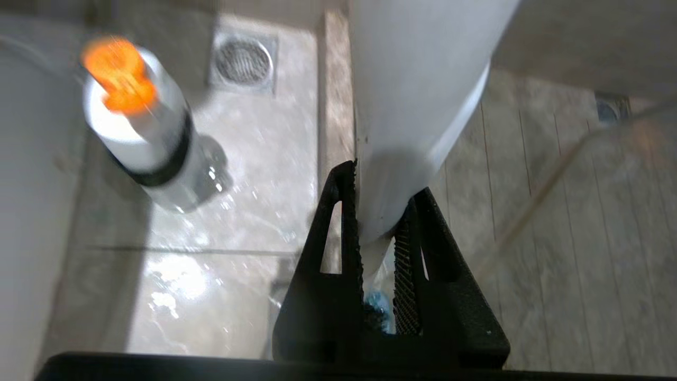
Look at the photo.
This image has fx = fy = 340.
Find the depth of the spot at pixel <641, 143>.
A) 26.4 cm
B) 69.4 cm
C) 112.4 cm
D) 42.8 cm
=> B) 69.4 cm
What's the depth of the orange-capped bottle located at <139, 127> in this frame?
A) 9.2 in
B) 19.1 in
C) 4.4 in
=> A) 9.2 in
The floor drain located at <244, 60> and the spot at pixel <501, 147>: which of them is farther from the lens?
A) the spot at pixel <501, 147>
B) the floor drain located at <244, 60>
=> A) the spot at pixel <501, 147>
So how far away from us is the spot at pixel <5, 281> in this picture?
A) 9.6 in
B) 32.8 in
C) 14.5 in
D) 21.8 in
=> C) 14.5 in
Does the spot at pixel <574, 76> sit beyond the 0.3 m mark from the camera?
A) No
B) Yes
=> B) Yes
